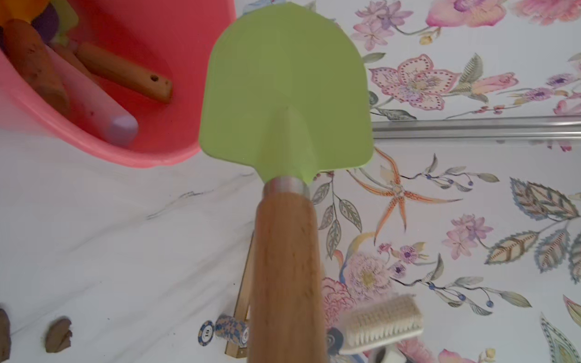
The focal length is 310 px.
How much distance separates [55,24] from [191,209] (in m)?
0.284

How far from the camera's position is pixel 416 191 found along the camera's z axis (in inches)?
28.06

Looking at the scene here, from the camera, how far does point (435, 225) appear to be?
0.676m

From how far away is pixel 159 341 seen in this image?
0.445 metres

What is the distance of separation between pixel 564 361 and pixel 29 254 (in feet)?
2.657

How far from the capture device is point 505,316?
22.83 inches

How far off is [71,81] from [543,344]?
2.542 feet

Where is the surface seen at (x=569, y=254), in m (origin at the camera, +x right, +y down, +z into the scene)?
(0.513, 0.127, 0.569)

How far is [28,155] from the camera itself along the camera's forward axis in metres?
0.302

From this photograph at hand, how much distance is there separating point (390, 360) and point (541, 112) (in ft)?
1.870

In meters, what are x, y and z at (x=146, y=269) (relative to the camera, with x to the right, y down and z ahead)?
(-0.201, 0.116, 0.423)

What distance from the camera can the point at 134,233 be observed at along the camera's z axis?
0.406 meters

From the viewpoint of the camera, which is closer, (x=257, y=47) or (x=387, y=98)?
(x=257, y=47)

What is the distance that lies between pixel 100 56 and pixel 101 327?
11.43 inches

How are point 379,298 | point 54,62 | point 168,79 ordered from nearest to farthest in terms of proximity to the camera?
point 54,62, point 168,79, point 379,298

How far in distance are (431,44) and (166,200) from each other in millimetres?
467

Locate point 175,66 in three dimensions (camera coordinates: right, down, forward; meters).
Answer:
(-0.114, -0.105, 0.317)

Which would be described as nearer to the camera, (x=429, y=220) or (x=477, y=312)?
(x=477, y=312)

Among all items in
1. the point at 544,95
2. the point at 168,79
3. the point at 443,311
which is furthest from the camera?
the point at 443,311

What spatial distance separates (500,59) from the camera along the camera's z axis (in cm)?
51.4

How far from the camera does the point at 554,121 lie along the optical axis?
2.016 feet

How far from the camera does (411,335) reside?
297 mm
